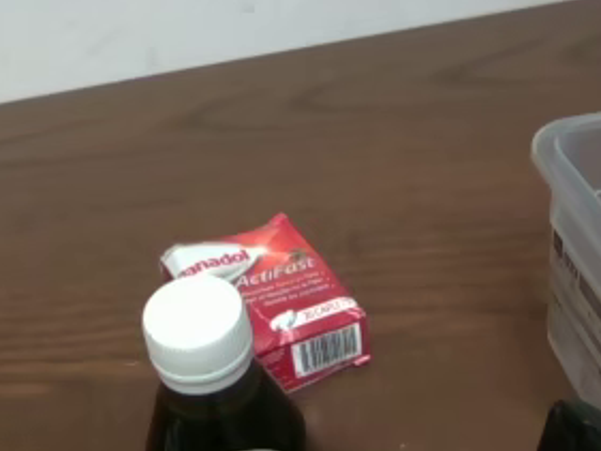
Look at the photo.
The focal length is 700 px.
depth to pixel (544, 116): 47.1 centimetres
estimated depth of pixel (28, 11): 55.0 centimetres
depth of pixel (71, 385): 32.3 centimetres
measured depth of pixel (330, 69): 57.0 centimetres
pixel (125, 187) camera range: 46.0 centimetres
